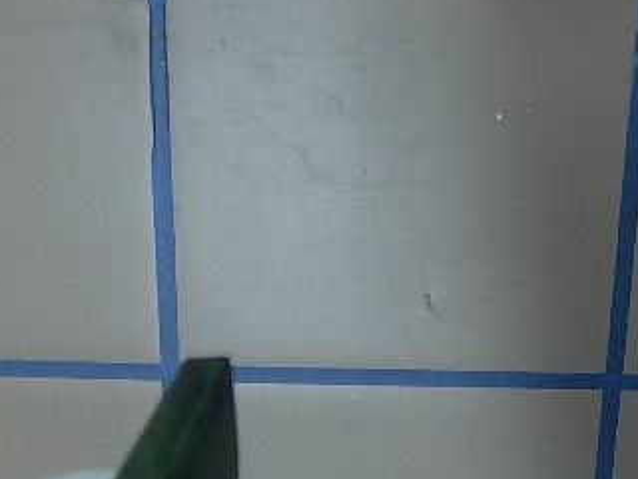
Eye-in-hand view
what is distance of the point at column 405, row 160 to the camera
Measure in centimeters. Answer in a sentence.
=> In this image, the depth of the point at column 405, row 160 is roughly 46.9 centimeters.
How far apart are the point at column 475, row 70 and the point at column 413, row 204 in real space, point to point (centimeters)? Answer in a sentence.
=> The real-world distance between the point at column 475, row 70 and the point at column 413, row 204 is approximately 7.6 centimeters.
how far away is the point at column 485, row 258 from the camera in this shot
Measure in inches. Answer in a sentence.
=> The z-distance from the camera to the point at column 485, row 258 is 19.0 inches.
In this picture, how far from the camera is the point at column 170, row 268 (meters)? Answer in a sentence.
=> The z-distance from the camera to the point at column 170, row 268 is 0.503 meters.
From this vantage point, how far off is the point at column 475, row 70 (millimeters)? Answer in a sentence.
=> The range from the camera to the point at column 475, row 70 is 449 millimeters.
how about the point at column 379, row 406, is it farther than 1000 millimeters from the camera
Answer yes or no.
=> No
